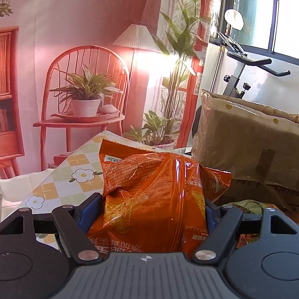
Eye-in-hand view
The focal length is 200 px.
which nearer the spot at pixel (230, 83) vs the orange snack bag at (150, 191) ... the orange snack bag at (150, 191)
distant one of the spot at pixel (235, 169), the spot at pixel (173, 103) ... the spot at pixel (173, 103)
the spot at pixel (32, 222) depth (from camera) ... 75 mm
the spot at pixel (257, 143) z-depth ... 313 mm
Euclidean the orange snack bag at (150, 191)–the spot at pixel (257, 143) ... 272 mm
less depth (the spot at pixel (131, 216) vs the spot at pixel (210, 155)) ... the spot at pixel (131, 216)
